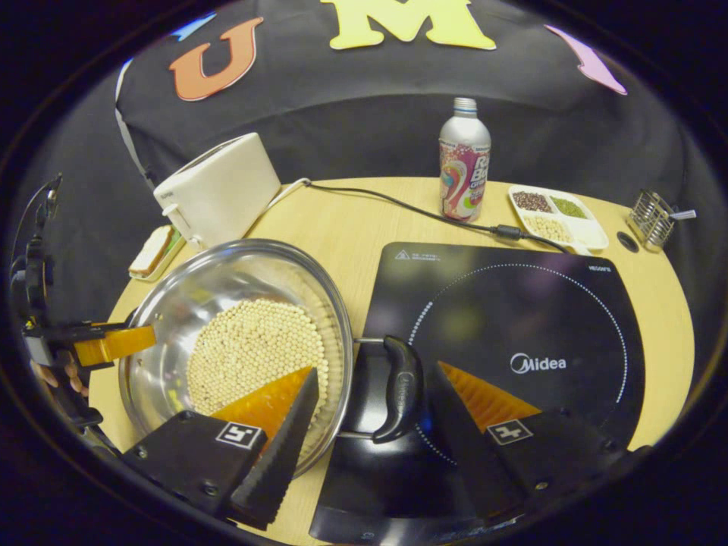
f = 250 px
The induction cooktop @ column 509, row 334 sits 6 inches from the camera.
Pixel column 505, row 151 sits 16 inches from the camera.
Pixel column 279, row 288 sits 9 inches from the camera.
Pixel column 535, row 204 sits 12 inches from the camera.
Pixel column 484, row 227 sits 11 inches from the camera.
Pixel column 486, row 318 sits 7 inches from the camera.
